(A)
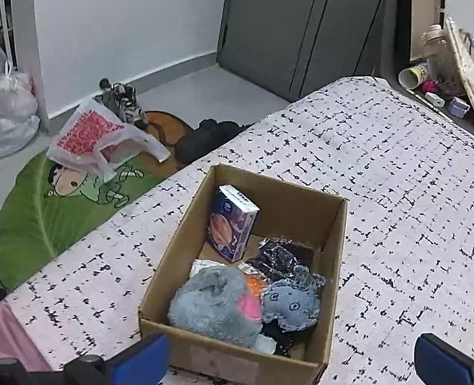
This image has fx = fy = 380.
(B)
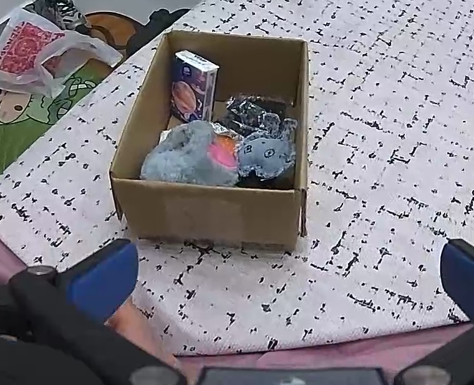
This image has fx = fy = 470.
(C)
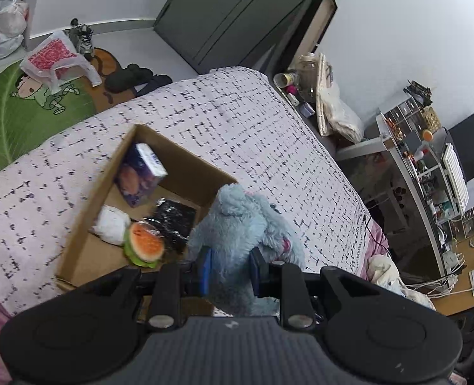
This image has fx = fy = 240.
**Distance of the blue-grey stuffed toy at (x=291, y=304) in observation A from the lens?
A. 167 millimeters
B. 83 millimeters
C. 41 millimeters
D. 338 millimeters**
D

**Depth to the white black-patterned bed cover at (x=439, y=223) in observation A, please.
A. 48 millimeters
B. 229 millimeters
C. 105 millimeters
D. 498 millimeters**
D

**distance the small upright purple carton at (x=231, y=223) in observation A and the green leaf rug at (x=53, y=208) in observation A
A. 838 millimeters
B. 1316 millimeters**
A

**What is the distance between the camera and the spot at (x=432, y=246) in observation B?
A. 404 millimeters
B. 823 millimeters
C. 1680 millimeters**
A

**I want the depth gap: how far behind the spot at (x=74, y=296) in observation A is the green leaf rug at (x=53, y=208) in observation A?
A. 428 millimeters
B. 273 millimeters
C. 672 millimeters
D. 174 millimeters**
C

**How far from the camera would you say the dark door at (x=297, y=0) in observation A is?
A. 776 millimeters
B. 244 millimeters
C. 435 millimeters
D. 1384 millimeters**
D

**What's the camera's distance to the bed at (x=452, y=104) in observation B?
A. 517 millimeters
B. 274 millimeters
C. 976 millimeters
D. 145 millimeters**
A

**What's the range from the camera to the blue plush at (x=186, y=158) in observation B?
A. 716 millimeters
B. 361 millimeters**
B

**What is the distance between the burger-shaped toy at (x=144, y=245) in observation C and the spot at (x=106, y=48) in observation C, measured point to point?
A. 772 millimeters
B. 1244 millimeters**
B

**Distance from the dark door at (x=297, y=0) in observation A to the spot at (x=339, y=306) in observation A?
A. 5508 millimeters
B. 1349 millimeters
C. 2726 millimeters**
B

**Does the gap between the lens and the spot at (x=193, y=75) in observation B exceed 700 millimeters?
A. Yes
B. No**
B

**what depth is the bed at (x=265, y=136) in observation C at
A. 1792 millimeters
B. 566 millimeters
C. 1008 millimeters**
B

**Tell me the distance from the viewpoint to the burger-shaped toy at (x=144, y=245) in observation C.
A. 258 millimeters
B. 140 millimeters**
A

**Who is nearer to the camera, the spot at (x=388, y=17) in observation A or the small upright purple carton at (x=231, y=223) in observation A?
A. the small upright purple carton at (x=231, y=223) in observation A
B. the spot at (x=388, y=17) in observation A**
A

